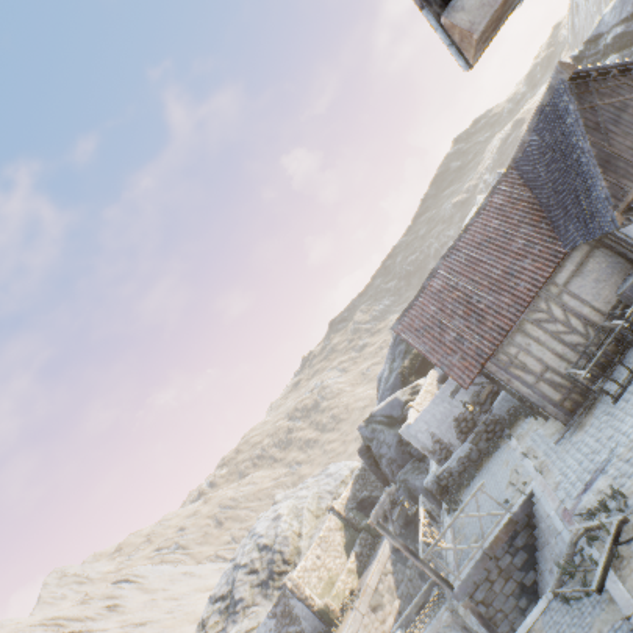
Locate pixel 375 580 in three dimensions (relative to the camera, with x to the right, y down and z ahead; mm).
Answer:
(2833, 12908, 27238)

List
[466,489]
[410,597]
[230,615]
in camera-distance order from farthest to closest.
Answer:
[230,615]
[410,597]
[466,489]

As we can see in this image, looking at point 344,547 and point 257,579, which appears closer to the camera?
point 344,547

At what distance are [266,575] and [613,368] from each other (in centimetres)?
2879

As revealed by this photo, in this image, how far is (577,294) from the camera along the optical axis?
16.0 metres

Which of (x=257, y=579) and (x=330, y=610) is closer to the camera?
(x=330, y=610)

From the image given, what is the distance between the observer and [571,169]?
1319 cm

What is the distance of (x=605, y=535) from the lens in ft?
35.9

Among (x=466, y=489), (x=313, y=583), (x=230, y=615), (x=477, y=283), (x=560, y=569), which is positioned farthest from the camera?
(x=230, y=615)

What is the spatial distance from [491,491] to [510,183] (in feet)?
36.5

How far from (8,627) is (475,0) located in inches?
4225

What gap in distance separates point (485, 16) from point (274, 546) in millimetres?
39463

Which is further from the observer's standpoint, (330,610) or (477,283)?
(330,610)

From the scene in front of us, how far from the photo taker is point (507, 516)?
16127 mm

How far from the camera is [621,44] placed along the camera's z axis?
2666 centimetres

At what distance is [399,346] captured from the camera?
1575 inches

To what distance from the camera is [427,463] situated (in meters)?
30.5

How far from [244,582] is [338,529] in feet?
31.5

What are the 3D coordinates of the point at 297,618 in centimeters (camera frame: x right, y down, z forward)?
(-112, 1533, 2827)

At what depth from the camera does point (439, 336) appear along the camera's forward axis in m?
18.2

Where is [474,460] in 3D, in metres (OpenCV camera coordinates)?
(6.60, 5.87, 22.65)

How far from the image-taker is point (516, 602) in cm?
1603

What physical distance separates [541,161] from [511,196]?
3000 millimetres
